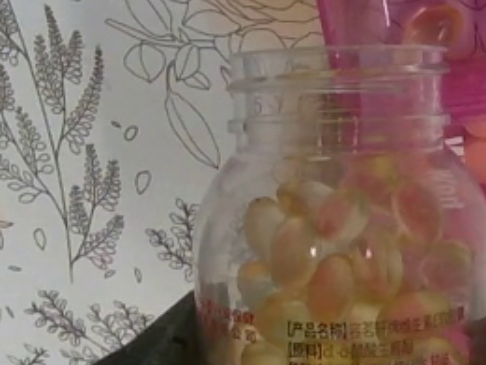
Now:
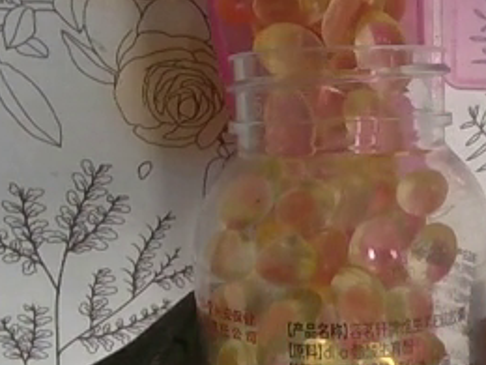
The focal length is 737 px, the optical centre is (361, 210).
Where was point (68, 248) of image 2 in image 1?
hidden
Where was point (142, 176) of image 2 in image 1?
hidden
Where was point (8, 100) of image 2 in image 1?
[177, 125]
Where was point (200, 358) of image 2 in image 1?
on the gripper
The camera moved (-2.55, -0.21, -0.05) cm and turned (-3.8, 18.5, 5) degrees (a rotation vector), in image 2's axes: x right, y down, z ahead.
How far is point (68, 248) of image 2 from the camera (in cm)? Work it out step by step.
In image 1: hidden, so can't triangulate
Depth by eye ~ 17.1 cm
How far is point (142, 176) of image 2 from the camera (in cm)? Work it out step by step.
In image 1: hidden, so can't triangulate
Depth by eye ~ 16.5 cm
